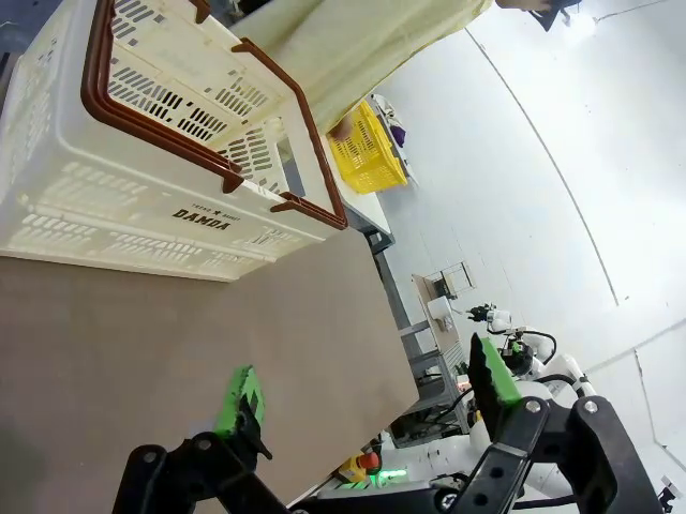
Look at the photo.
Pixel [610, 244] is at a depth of 3.61 m.
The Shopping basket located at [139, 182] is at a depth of 0.26 m.
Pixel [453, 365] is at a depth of 2.69 m.
